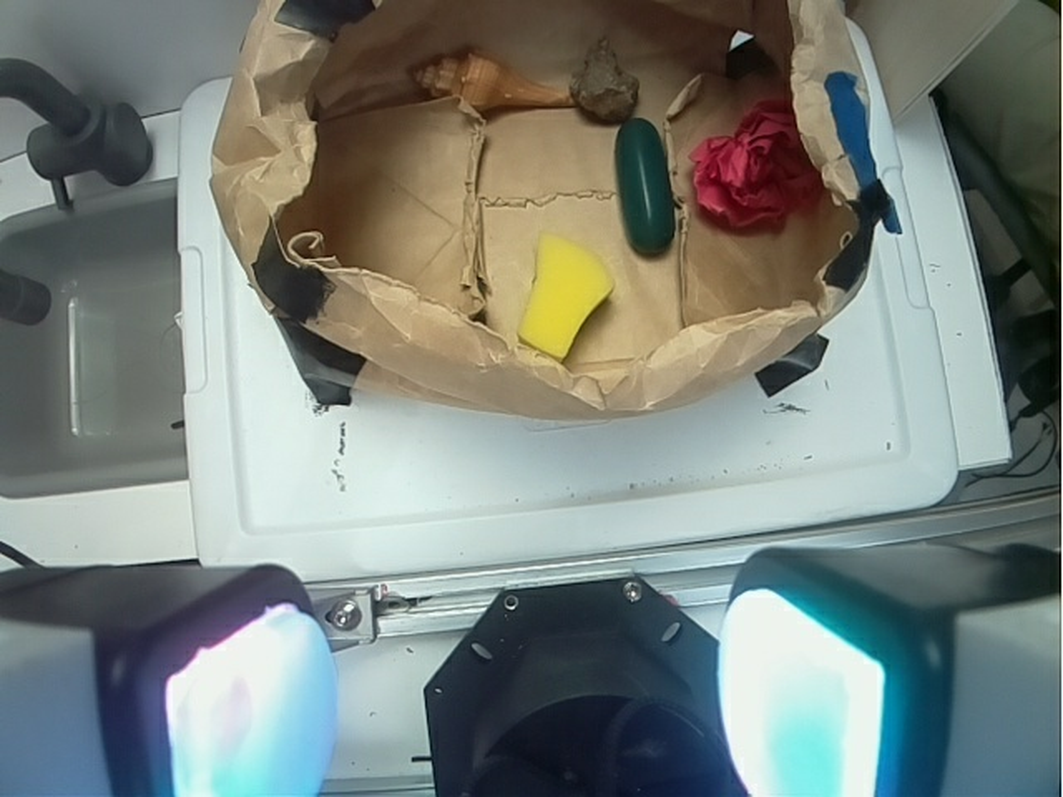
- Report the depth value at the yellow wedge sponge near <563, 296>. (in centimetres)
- Depth: 26.3 centimetres.
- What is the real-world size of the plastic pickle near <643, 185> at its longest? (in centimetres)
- Maybe 7.5 centimetres.
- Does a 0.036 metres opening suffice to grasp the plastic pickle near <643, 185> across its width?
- Yes
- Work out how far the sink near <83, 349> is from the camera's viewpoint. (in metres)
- 0.380 metres or so.
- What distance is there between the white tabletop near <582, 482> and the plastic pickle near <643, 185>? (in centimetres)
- ~15.5 centimetres
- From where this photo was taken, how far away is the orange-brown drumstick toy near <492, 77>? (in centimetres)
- 28.2 centimetres.
